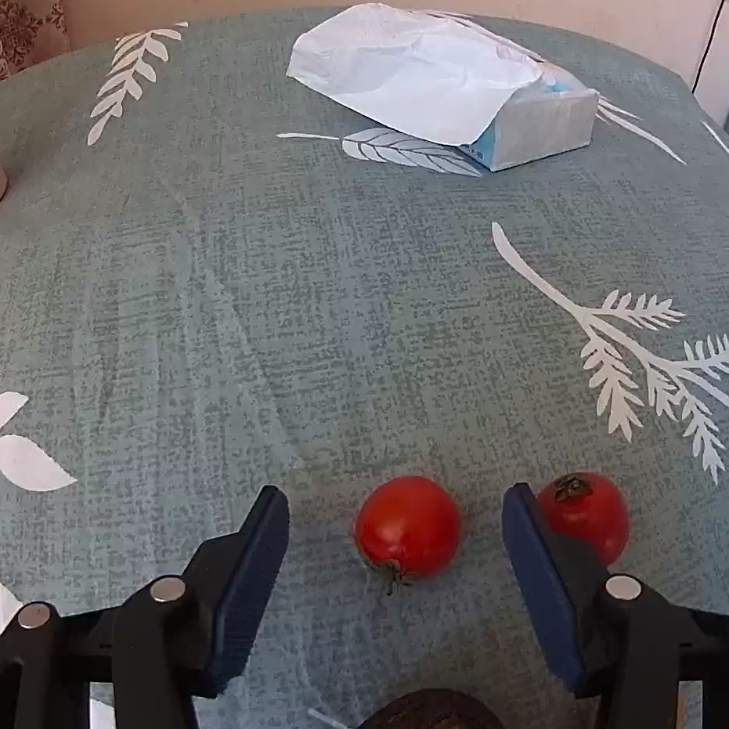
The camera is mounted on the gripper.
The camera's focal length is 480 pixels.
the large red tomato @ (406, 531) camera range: 112 millimeters
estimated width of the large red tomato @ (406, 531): 26 millimeters
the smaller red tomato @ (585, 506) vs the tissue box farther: the tissue box
